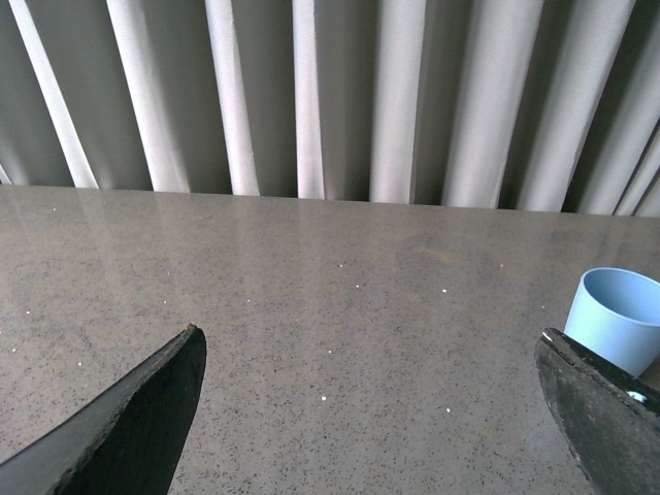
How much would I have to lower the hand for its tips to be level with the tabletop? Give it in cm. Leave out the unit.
24.1
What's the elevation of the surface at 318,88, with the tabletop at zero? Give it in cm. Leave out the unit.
19.9
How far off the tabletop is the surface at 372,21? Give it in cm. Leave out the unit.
28.8
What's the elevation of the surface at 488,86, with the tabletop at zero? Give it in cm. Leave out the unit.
20.8
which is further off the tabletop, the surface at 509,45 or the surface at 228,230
surface at 509,45
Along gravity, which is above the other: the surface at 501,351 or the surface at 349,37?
surface at 349,37
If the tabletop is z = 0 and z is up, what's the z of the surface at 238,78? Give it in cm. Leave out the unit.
21.0
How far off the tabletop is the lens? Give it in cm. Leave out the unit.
31.3
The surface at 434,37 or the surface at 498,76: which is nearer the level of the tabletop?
surface at 498,76
